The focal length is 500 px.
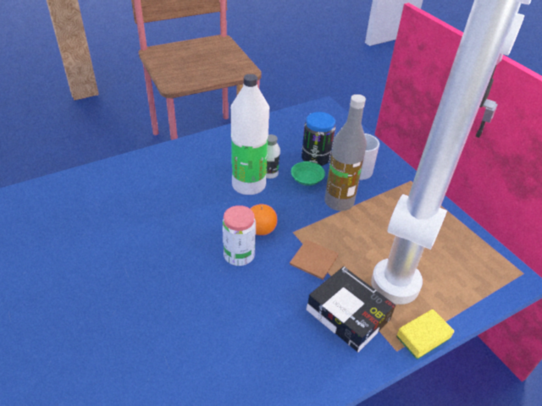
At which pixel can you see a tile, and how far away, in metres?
(314, 259), 1.130 metres

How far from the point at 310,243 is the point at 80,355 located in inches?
21.14

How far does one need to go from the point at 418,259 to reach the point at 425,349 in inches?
6.79

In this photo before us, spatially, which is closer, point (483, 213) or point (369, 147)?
point (369, 147)

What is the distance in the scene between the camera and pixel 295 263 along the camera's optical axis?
44.06 inches

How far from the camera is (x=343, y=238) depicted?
118.8cm

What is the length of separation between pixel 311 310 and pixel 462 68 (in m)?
0.542

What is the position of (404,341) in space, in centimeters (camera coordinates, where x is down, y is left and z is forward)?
(26.9, -26.0, 98.0)

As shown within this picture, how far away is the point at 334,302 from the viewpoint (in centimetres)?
99.0

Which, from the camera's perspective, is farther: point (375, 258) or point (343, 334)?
point (375, 258)

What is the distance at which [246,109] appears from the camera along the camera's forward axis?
112.3cm

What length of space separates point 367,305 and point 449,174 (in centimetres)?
30.2

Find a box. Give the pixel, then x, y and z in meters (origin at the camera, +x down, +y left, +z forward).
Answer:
(351,308), at (0.206, -0.156, 0.981)

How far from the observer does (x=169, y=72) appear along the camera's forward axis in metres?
2.097

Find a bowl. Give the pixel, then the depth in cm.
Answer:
(307, 172), 135.3 cm

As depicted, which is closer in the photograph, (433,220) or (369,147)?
(433,220)

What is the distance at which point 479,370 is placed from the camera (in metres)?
1.670

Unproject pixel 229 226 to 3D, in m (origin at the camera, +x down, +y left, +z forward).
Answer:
(0.048, 0.086, 1.037)

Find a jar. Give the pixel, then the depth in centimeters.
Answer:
(318,138), 130.9 centimeters

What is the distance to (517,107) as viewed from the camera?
4.398 feet

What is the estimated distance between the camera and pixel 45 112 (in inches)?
104.39
